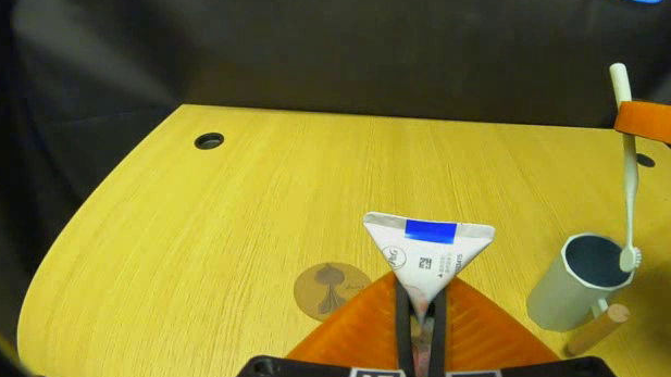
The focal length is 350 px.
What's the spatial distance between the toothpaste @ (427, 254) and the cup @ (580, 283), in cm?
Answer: 19.9
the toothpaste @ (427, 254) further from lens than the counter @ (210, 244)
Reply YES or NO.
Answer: NO
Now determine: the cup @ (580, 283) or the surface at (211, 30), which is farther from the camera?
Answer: surface at (211, 30)
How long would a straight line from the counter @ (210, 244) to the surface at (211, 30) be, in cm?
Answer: 43.2
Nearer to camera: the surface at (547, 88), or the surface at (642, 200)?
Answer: surface at (642, 200)
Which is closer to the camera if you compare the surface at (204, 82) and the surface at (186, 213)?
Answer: surface at (186, 213)
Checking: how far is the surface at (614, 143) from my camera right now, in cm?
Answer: 60.4
